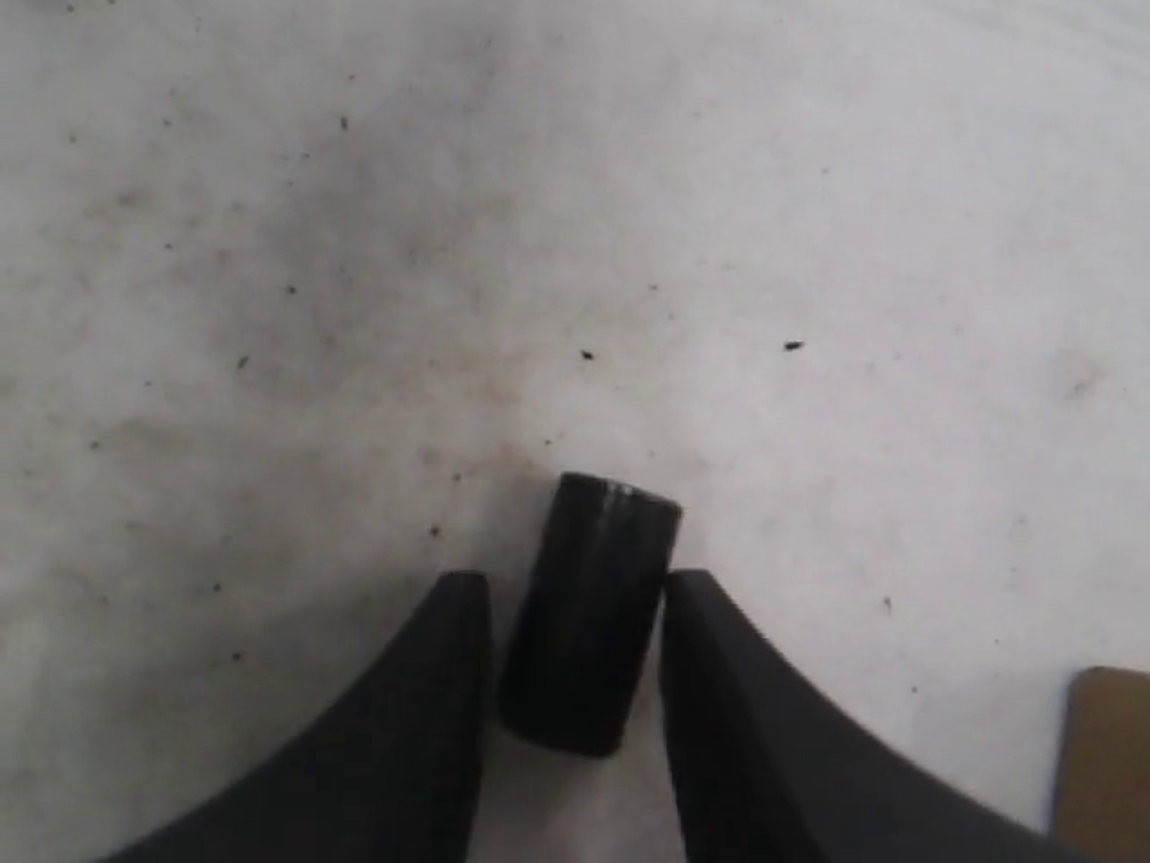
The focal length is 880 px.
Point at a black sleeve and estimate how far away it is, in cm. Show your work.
Pixel: (593, 633)
Edges: (547, 746), (626, 486)
Size in pixels = √((626 - 547)² + (746 - 486)²) = 272 px
Real size ≈ 3.4 cm
Distance from the camera = focal length × real size / size in pixels = 880 × 3.4 / 272 = 11.0 cm
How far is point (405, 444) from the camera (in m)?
0.12
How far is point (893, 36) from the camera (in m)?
0.15
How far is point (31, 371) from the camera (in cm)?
11.1
